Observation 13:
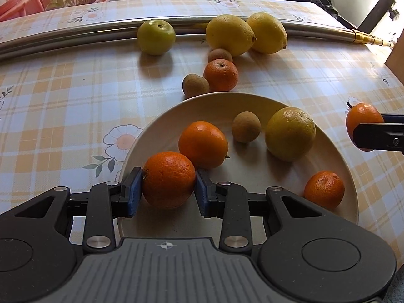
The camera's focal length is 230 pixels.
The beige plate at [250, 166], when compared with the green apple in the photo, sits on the right.
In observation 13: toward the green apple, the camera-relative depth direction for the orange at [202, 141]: farther
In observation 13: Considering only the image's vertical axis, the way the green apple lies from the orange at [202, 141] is up.
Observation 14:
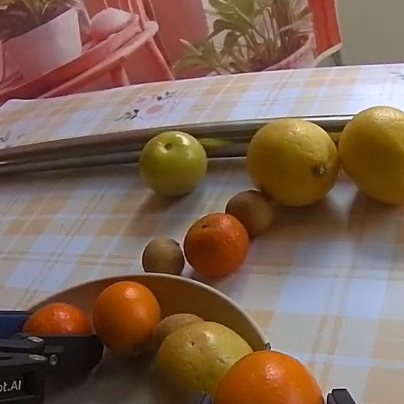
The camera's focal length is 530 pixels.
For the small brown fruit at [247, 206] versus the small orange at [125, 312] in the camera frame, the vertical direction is up.
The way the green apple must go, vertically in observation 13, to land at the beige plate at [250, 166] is down.
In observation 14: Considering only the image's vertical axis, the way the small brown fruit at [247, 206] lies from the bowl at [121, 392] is up.
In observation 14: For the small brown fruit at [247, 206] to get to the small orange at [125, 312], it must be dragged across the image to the left.
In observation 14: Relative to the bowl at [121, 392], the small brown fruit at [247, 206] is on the right in the image.
